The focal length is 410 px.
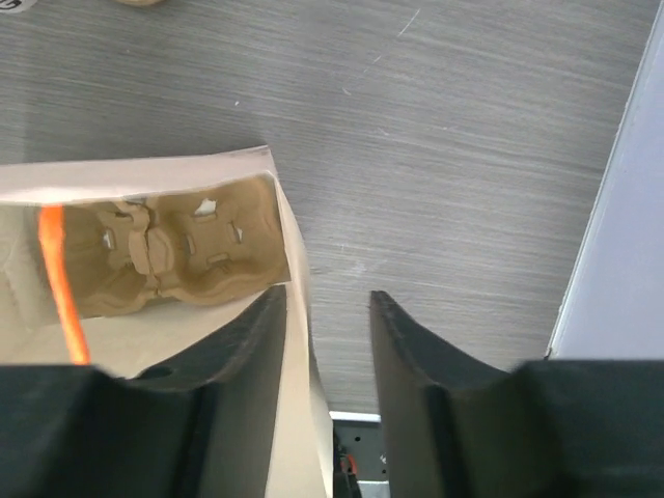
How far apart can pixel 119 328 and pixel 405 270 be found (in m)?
0.266

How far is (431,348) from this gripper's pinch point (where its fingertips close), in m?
0.065

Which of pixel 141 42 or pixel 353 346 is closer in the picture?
pixel 141 42

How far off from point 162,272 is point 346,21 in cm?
26.4

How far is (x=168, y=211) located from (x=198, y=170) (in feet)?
0.138

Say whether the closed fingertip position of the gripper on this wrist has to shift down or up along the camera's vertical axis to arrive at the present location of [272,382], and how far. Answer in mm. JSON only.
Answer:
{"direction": "down", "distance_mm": 20}

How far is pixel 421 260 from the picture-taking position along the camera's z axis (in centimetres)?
40.9

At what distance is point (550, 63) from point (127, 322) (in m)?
0.452

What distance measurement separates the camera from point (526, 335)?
45.0 cm

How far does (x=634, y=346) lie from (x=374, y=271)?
28.0 cm

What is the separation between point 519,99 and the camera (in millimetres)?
385

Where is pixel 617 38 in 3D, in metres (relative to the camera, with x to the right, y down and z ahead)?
(0.272, -0.201, 0.385)

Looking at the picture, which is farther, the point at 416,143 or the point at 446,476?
the point at 416,143

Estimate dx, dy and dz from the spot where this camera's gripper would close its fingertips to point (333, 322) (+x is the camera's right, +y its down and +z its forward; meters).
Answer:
(0.003, 0.056, 0.260)

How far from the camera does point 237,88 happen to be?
0.345 metres

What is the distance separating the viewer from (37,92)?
32.3 centimetres

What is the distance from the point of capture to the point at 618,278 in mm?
439

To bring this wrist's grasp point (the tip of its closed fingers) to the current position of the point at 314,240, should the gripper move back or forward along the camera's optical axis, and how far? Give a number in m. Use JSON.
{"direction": "forward", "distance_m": 0.237}

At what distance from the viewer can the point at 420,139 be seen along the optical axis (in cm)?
38.0

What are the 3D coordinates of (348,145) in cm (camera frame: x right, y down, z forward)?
(1.3, -9.4, 37.1)

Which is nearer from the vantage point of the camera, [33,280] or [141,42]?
[141,42]

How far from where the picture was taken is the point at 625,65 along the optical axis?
0.393m

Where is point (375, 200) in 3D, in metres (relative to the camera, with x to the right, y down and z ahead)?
(0.039, -0.045, 0.387)

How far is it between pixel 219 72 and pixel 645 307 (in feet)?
1.528

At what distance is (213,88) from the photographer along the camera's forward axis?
34.2 cm

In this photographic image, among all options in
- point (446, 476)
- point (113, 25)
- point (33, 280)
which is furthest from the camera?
point (33, 280)

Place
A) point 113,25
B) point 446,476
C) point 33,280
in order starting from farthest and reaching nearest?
point 33,280
point 113,25
point 446,476
